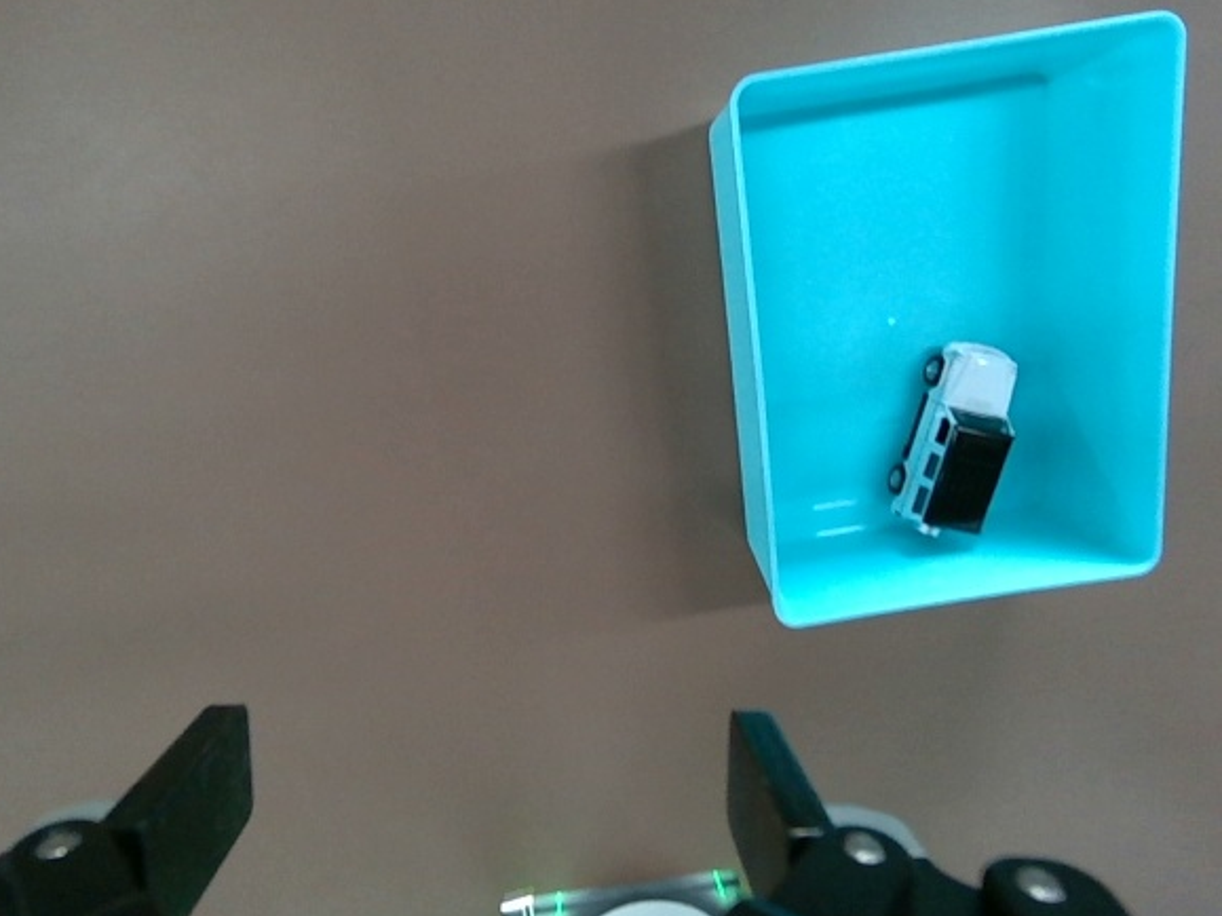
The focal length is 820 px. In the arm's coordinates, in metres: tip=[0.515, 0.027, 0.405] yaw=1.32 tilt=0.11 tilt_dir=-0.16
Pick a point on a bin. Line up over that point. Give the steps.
Bin: at (752, 389)
Spot straight below the gripper: (523, 387)
Offset right in the image ≈ 0.139 m
Offset up in the image ≈ 0.009 m
Image right, in the arm's axes = (cos(yaw), sin(yaw)) = (cos(1.32), sin(1.32)) = (0.248, 0.969)
Image up, in the arm's axes = (-sin(yaw), cos(yaw)) = (-0.969, 0.248)
Move = offset right × image right + offset up × image up = 0.139 × (0.248, 0.969) + 0.009 × (-0.969, 0.248) = (0.026, 0.137) m
Goal = tip + move = (0.515, 0.027) + (0.026, 0.137) = (0.541, 0.164) m
Length of the move = √(0.026² + 0.137²) = 0.139 m
Lined up to begin with (within 0.02 m)? 0.139 ≥ 0.02, so no
